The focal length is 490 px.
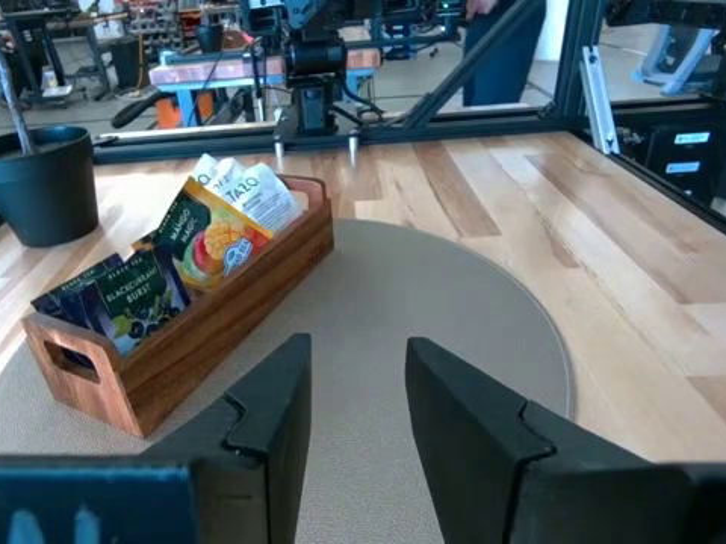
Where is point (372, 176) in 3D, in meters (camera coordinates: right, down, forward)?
(0.011, -0.125, 0.640)

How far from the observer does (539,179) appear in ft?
1.963

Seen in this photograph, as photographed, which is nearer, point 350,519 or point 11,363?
point 350,519

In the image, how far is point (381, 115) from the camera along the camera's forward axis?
2.726 feet

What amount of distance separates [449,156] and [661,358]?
0.438 metres

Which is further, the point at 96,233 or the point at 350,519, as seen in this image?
the point at 96,233

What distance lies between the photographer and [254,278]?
1.148 feet

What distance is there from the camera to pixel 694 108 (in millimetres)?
838

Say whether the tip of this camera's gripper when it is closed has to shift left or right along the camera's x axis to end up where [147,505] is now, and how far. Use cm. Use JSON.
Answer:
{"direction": "left", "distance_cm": 1.7}

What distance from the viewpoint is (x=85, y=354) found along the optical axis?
0.244 metres

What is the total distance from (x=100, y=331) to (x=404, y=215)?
332mm

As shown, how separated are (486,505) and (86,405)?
0.272m

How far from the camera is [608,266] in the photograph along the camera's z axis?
422mm

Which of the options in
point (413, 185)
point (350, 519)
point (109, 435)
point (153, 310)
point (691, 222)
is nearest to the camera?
point (350, 519)

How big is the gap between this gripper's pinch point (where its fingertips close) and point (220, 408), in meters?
0.047

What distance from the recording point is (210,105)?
2194 millimetres

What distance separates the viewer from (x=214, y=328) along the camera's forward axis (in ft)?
1.034

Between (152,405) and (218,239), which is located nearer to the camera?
(152,405)

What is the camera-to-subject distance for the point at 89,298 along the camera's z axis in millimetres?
273

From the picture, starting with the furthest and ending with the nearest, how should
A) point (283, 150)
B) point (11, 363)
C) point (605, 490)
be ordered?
point (283, 150)
point (11, 363)
point (605, 490)

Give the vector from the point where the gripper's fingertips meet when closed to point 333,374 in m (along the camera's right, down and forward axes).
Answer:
(-0.020, 0.044, 0.195)

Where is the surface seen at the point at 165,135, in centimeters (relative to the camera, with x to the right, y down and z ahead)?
(-33.6, -23.3, 80.9)

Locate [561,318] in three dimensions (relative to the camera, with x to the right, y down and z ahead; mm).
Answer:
(138, 32, 353)

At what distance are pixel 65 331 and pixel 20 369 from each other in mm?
120

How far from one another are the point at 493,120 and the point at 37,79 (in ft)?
14.194

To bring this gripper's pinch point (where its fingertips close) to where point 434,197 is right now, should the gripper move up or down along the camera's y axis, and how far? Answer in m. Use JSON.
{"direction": "up", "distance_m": 0.105}

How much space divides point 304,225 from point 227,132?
48.0 centimetres
